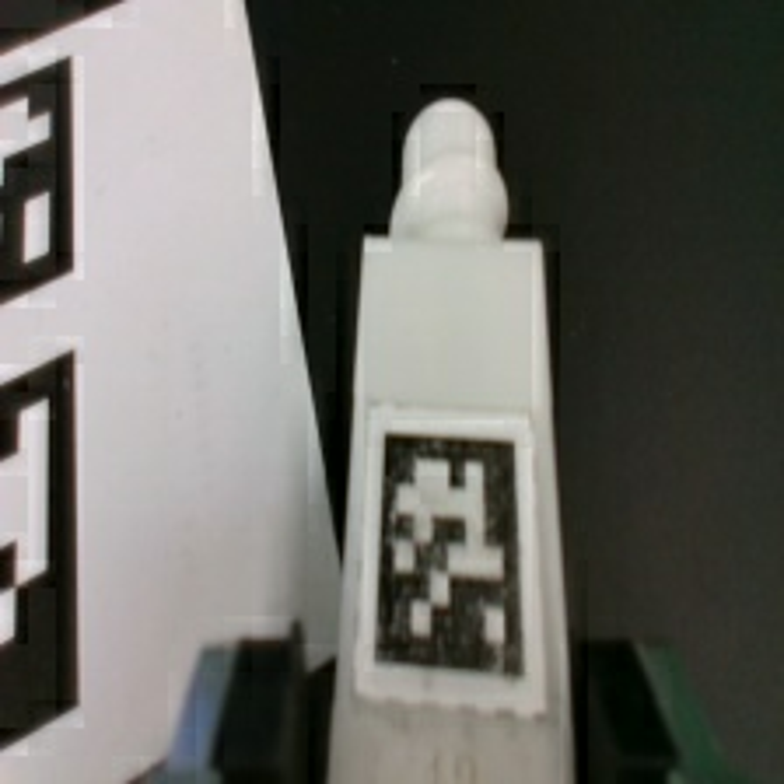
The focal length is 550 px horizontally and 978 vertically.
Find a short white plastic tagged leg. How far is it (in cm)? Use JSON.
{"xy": [449, 421], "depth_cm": 8.1}
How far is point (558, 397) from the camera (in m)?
0.116
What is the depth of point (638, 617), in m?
0.101
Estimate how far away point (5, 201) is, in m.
0.138
